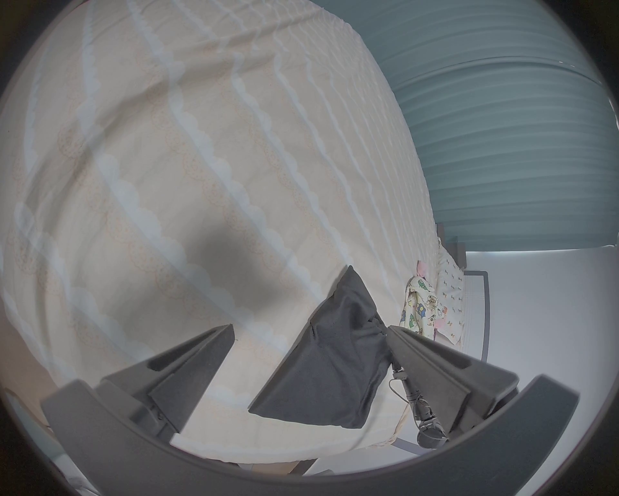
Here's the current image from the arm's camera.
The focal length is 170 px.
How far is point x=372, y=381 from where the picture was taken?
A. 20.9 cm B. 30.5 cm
B
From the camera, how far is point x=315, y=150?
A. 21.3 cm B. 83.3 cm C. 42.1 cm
A
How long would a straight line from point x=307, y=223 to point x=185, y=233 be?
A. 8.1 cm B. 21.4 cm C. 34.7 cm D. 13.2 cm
D
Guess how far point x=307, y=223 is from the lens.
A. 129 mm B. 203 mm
B
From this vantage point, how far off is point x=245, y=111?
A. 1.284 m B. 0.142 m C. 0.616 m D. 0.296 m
B
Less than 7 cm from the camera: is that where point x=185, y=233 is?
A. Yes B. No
B
